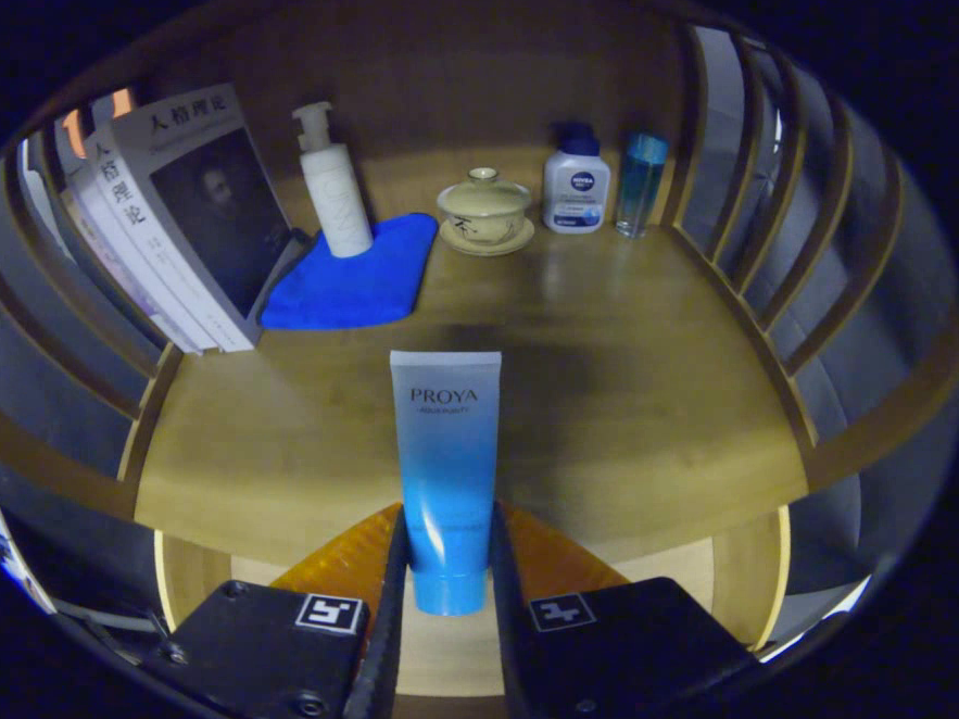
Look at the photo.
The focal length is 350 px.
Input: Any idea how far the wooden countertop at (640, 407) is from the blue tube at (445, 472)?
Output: ~5.9 inches
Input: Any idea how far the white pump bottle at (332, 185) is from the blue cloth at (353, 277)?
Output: ~3.9 inches
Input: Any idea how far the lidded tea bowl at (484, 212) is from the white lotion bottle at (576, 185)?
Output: ~3.6 inches
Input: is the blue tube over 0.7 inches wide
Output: yes
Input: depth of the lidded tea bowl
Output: It's about 10.2 inches away.
